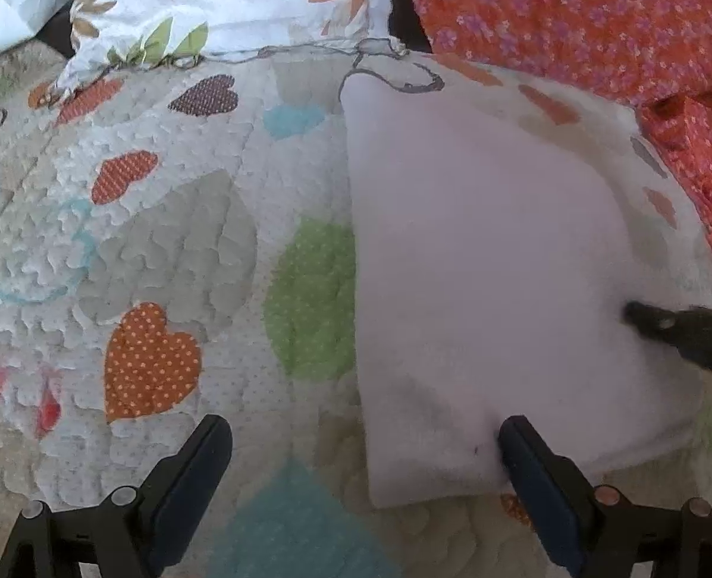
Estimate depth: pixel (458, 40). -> 43.6 centimeters
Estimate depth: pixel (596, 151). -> 33.0 centimeters
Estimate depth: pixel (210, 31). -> 30.7 centimeters
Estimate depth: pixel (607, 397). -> 13.5 centimeters
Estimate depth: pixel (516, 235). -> 15.9 centimeters
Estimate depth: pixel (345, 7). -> 33.0 centimeters
